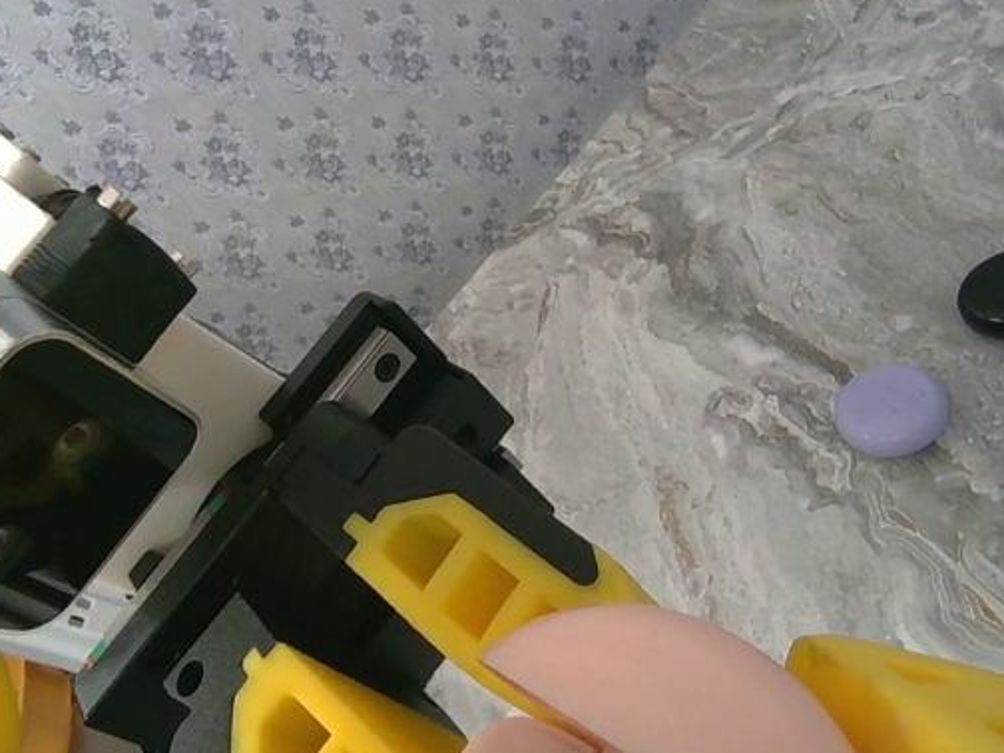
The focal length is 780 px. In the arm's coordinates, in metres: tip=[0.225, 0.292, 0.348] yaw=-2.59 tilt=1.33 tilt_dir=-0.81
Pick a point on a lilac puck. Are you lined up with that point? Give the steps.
Lilac puck: pixel (891, 409)
Where the gripper would land if lowered vertically: below the image
Error right in the image ≈ 0.066 m
Error up in the image ≈ 0.224 m
Image right, in the arm's axes = (cos(yaw), sin(yaw)) = (cos(-2.59), sin(-2.59)) = (-0.852, -0.524)
Image up, in the arm's axes = (-sin(yaw), cos(yaw)) = (0.524, -0.852)
Move = error right × image right + error up × image up = 0.066 × (-0.852, -0.524) + 0.224 × (0.524, -0.852) = (0.061, -0.225) m
New position = tip + move = (0.225, 0.292) + (0.061, -0.225) = (0.286, 0.067) m
Length of the move = √(0.061² + (-0.225)²) = 0.233 m
Lined up (within 0.02 m)? 0.233 ≥ 0.02, so no
